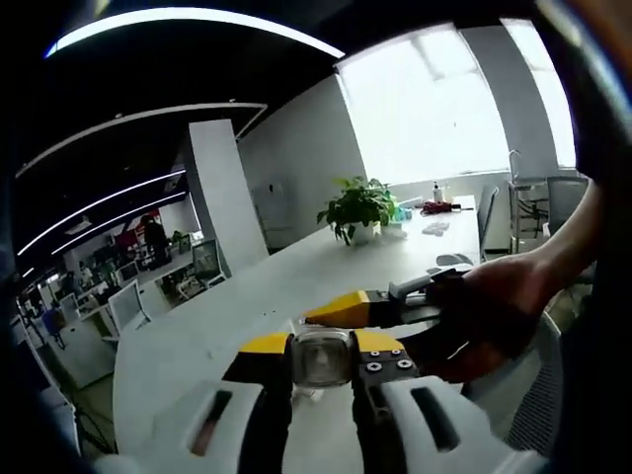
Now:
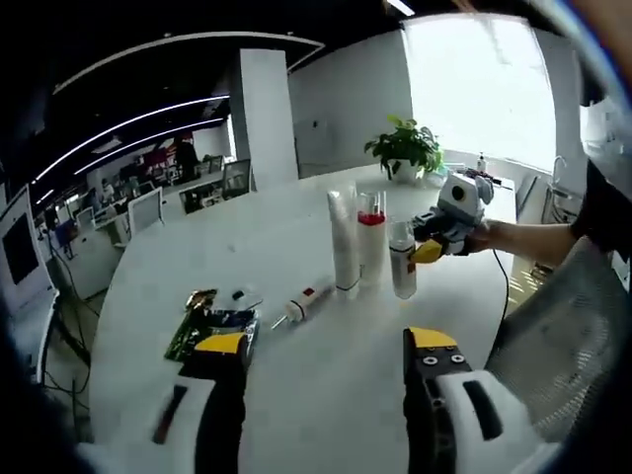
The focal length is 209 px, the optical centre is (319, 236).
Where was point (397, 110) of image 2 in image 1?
[345, 156]
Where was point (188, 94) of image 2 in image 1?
[148, 170]
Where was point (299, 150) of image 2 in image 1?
[262, 216]
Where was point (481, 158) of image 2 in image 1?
[436, 187]
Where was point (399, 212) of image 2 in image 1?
[358, 287]
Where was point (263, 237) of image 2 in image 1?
[236, 341]
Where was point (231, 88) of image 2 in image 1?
[186, 163]
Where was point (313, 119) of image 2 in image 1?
[268, 183]
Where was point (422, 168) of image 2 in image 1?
[377, 222]
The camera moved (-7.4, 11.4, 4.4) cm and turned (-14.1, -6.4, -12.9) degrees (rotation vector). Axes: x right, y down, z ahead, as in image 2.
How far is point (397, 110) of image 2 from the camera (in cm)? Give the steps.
Same point in image 1: (345, 156)
Lens distortion: too large to triangulate
Depth by eye ~ 214.9 cm
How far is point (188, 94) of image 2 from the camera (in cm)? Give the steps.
Same point in image 1: (148, 170)
Lens distortion: too large to triangulate
Depth by eye ~ 310.9 cm
